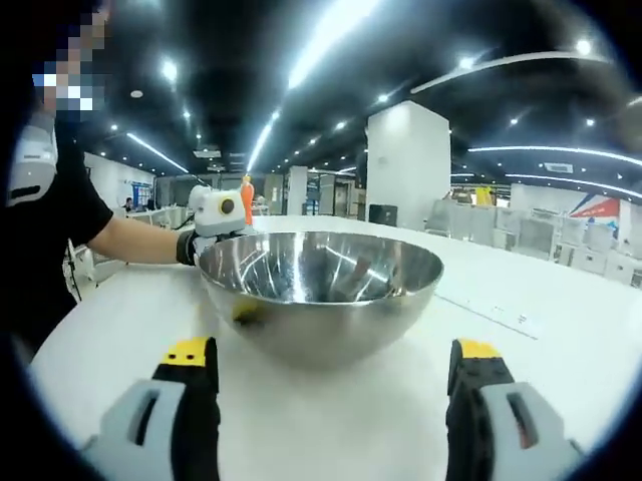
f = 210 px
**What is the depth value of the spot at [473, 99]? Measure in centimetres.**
around 219.5 cm

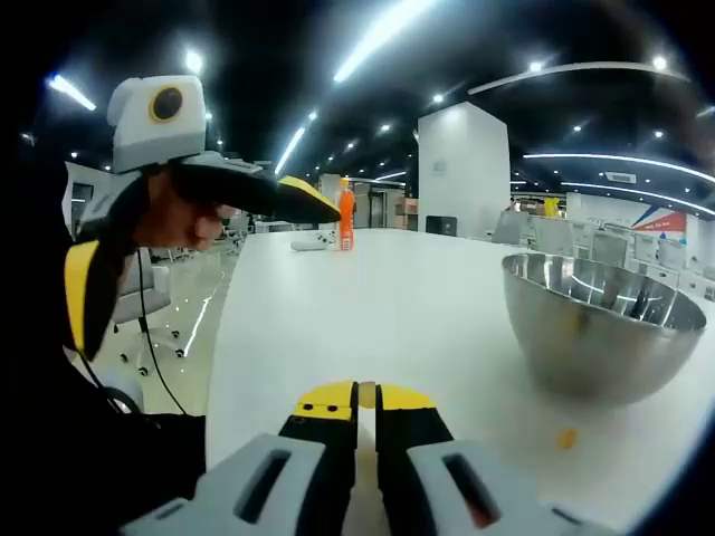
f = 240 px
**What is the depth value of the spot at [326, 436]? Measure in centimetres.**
around 5.9 cm

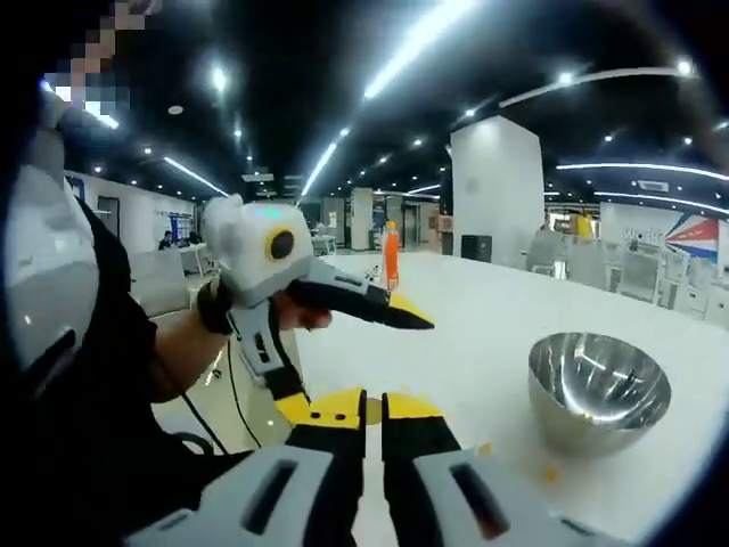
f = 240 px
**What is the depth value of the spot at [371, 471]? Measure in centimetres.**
around 17.6 cm

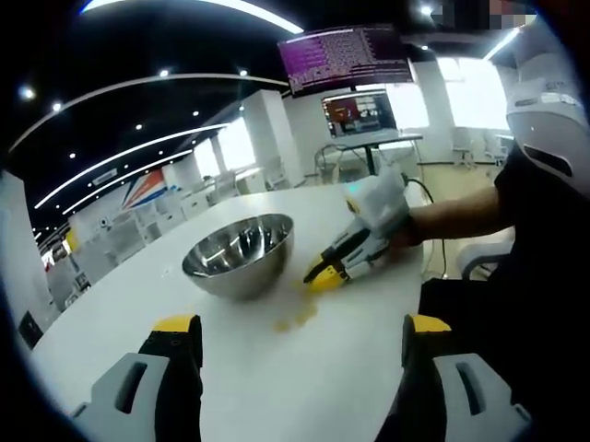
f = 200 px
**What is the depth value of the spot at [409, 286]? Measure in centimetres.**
around 23.2 cm

